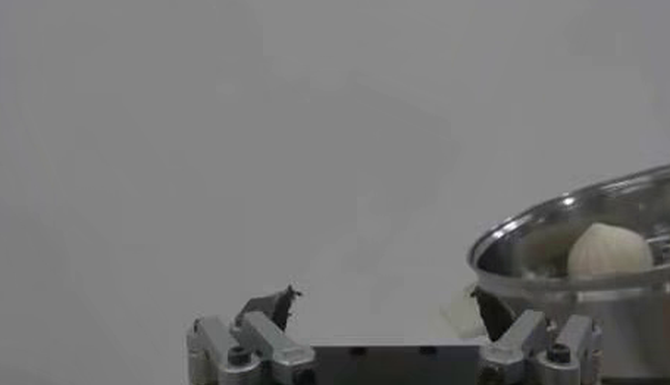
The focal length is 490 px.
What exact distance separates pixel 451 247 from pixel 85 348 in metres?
0.501

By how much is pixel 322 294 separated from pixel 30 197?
0.386 metres

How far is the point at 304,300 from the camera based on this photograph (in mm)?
660

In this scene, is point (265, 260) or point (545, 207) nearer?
point (545, 207)

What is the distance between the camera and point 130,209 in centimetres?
62.5

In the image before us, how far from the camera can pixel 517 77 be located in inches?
26.68

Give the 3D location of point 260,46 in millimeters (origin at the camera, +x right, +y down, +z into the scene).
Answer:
(-96, -189, 630)

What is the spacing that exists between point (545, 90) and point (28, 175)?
697 millimetres

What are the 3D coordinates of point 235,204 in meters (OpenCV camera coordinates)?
(-0.129, 0.016, 0.640)

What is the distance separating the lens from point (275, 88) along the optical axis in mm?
636

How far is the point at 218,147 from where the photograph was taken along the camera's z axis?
2.072 ft

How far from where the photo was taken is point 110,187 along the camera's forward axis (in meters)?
0.620

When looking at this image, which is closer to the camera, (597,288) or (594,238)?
(597,288)

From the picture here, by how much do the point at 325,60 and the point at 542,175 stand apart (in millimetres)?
353

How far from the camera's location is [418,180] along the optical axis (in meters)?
0.668

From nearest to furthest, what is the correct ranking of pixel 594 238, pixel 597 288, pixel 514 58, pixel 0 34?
pixel 597 288, pixel 594 238, pixel 0 34, pixel 514 58

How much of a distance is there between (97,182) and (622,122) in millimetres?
739

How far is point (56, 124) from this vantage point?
60.7 cm

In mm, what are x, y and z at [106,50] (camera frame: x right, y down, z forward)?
(-282, -175, 608)

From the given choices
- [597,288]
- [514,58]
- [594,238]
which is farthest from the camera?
[514,58]

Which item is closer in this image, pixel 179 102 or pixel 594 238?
pixel 594 238

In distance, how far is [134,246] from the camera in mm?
628

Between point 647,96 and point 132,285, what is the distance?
2.565 feet
